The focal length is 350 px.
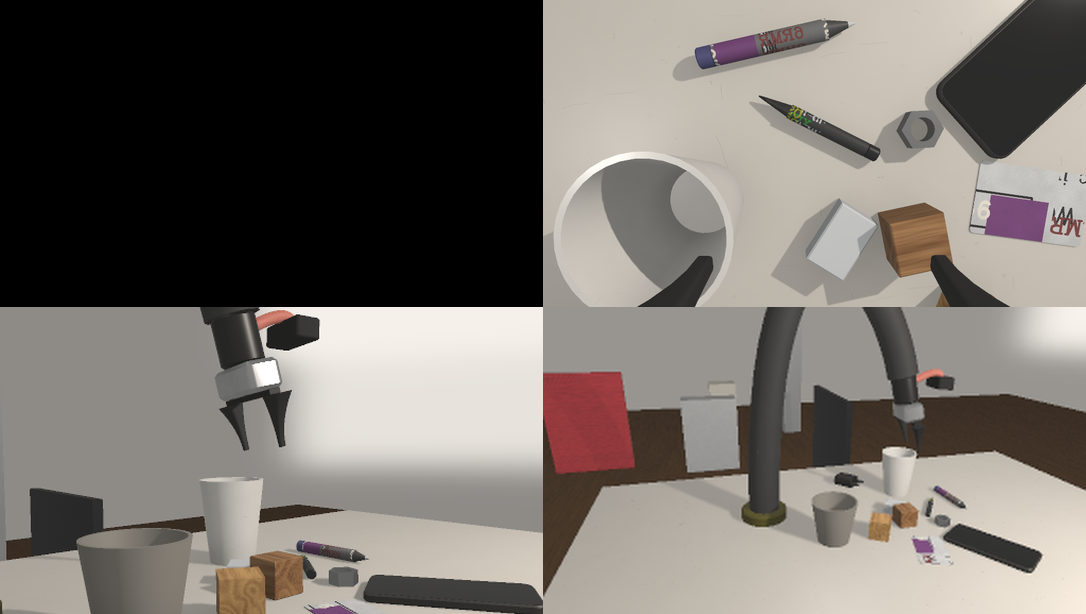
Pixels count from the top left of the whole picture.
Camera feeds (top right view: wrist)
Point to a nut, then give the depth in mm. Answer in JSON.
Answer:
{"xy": [931, 125], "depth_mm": 243}

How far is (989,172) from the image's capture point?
254 mm

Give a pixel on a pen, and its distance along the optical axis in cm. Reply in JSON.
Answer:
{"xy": [825, 129], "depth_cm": 23.8}

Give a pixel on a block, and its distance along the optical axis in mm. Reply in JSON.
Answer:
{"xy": [841, 239], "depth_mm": 232}

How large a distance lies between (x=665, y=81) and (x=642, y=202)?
87 millimetres

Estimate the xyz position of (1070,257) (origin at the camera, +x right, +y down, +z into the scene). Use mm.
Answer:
(193, 79, 261)

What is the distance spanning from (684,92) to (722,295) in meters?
0.149

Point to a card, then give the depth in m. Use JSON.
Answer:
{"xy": [1029, 204], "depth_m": 0.256}

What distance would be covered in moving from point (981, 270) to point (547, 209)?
0.317 m

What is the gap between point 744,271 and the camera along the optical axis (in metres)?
0.251

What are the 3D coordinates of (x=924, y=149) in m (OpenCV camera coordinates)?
(0.080, -0.003, 0.252)

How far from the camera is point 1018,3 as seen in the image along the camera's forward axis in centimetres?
25.0

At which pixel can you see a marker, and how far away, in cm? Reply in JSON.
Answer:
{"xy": [768, 42], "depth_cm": 22.9}

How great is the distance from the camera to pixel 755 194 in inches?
9.78

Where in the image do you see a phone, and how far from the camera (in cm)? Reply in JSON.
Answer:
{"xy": [1018, 75], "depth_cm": 24.4}

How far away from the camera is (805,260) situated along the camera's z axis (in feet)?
0.828

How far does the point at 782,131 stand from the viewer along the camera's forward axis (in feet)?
0.810

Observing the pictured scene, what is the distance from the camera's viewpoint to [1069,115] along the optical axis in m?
0.255

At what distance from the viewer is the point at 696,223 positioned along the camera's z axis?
24.4 centimetres

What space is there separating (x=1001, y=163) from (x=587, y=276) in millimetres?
263
